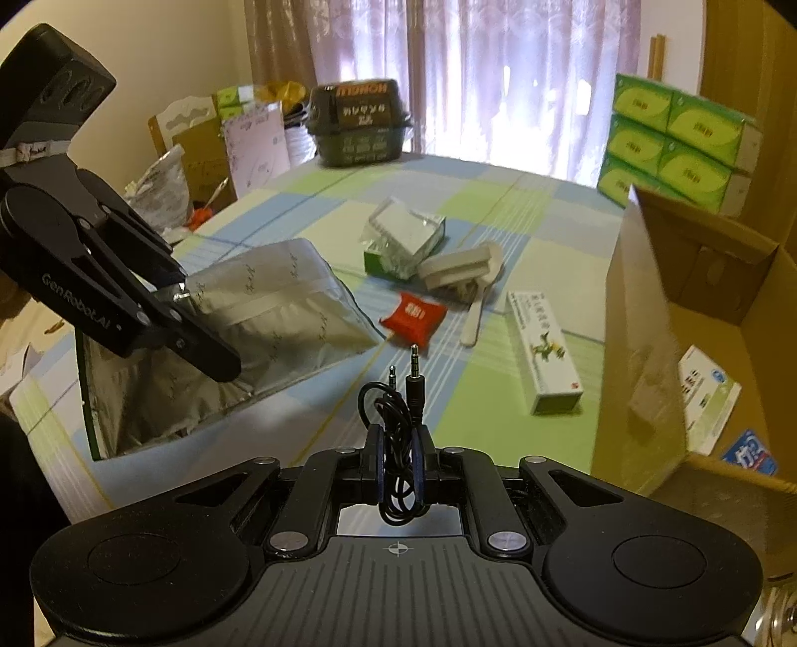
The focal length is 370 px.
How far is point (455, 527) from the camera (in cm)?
19.9
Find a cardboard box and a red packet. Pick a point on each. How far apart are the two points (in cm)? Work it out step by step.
Cardboard box: at (690, 277), depth ≈ 33.0 cm
Red packet: at (416, 320), depth ≈ 33.1 cm
Gap in the image plane ≈ 32.9 cm
Depth gap = 33.1 - 33.0 = 0.1 cm
Straight-line distance = sqrt(gap in the image plane^2 + depth gap^2) = sqrt(32.9^2 + 0.1^2) = 32.9 cm
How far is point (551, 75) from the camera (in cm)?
107.3
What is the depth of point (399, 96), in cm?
61.6
